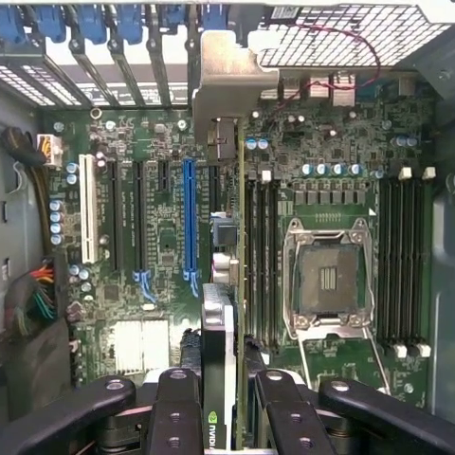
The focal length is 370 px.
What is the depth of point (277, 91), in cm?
29.2
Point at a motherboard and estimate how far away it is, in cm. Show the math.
Pixel: (333, 210)
Edge pixels: (53, 237), (429, 244)
Size in pixels = sqrt((429 - 53)^2 + (244 - 237)^2) = 376 px
Actual size ≈ 31.6 cm
Depth = focal length * actual size / size in pixels = 370 * 31.6 / 376 = 31.1 cm
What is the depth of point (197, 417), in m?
0.083
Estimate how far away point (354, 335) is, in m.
0.310
